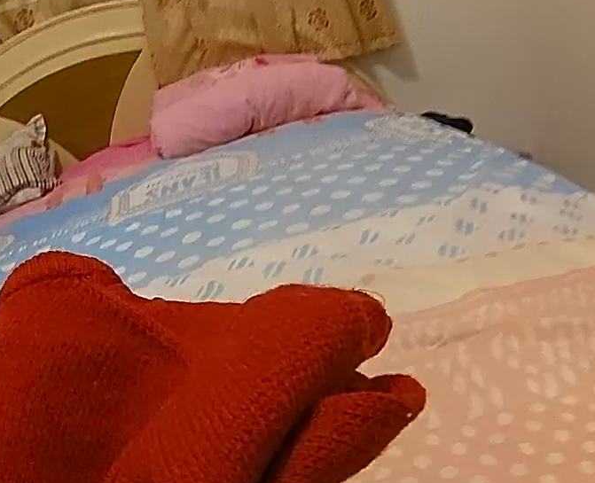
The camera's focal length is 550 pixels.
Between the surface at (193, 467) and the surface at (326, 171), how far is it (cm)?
82.3 cm.
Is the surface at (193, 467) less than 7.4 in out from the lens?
Yes.
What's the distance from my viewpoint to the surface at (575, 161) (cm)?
180.1 cm.
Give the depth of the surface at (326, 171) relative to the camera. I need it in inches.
35.4 in.
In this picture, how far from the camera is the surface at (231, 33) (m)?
1.736 m.
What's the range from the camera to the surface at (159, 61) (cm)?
172.9 cm.
